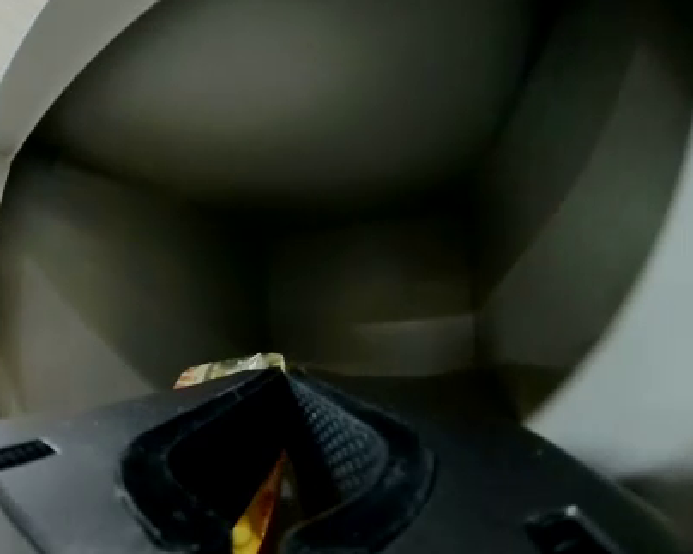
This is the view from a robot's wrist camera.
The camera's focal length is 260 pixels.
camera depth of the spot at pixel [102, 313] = 15.0cm
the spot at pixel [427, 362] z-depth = 36.8cm
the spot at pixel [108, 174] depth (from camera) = 14.8cm
